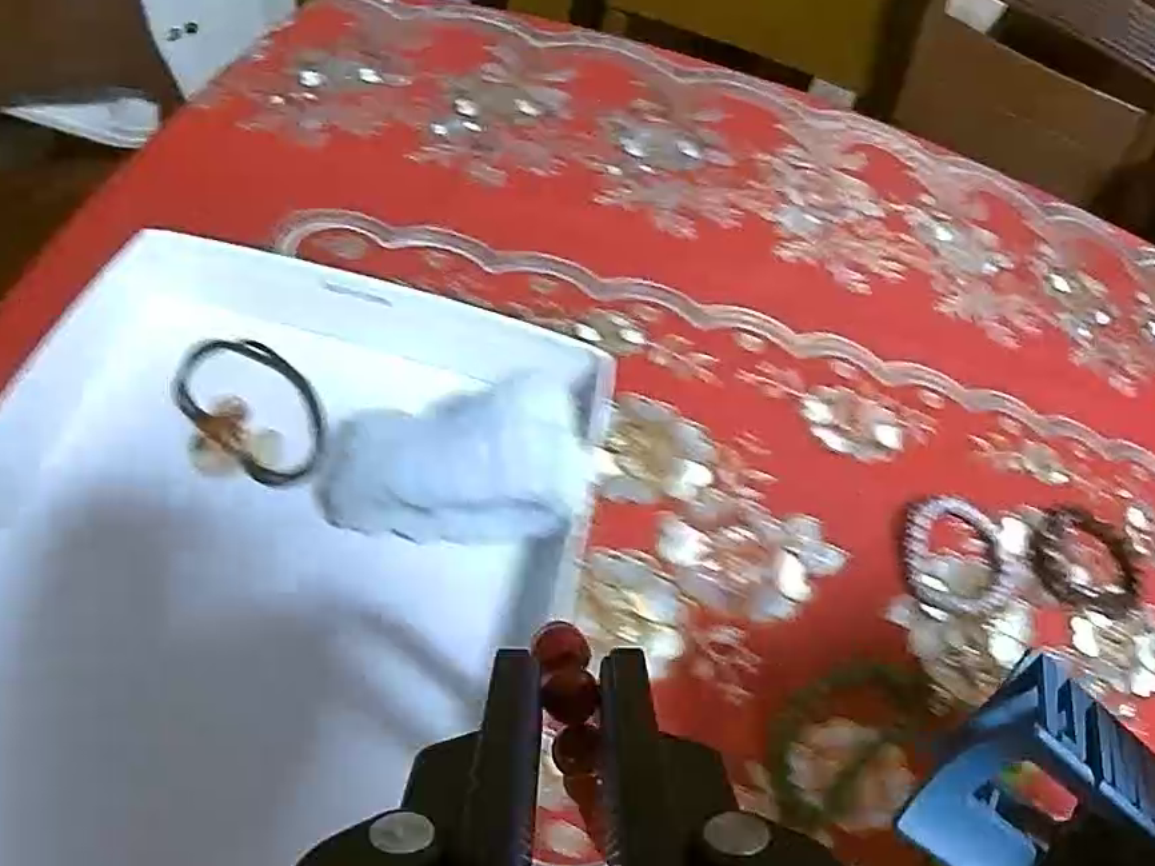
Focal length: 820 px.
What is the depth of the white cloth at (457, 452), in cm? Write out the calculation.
Actual span ≈ 5.2 cm
Opposite edges: (457, 392), (457, 545)
Apparent span = 545 - 392 = 153 px
Depth = focal length · actual span / apparent span = 820 · 5.2 / 153 = 27.9 cm
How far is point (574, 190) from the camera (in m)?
0.429
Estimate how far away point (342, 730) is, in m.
0.239
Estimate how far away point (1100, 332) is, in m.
0.476
